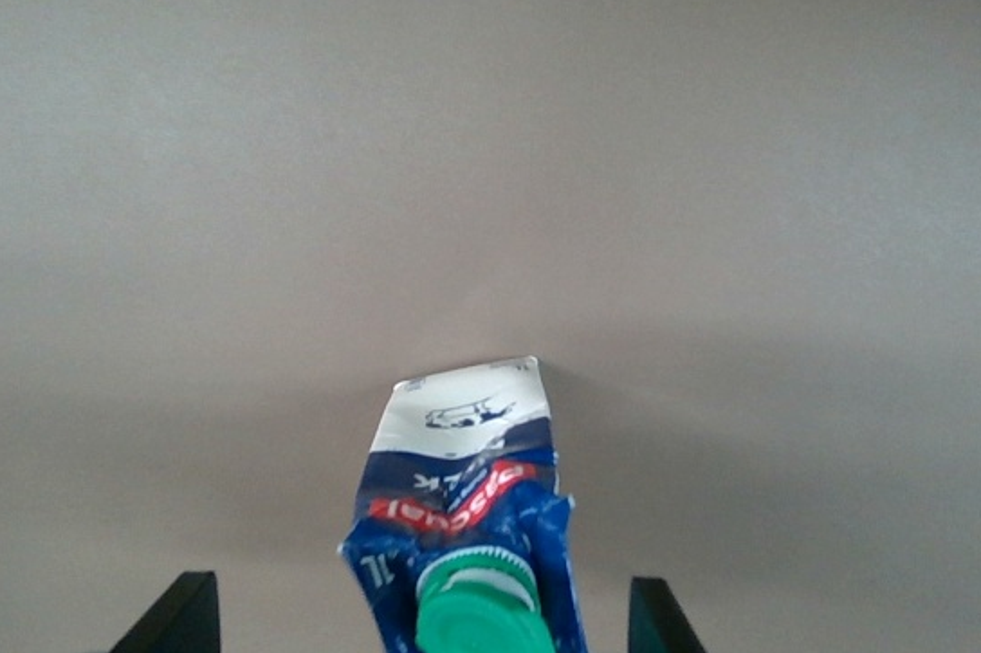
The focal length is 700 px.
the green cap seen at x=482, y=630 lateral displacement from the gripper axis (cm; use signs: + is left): -1.2
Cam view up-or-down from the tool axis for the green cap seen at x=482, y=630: down
